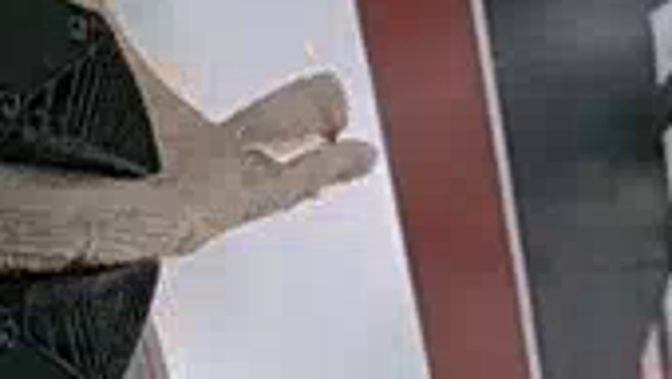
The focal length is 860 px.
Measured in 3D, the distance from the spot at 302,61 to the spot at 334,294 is 13 centimetres.
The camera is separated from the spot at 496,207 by 330 centimetres.
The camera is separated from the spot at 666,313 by 584 centimetres.
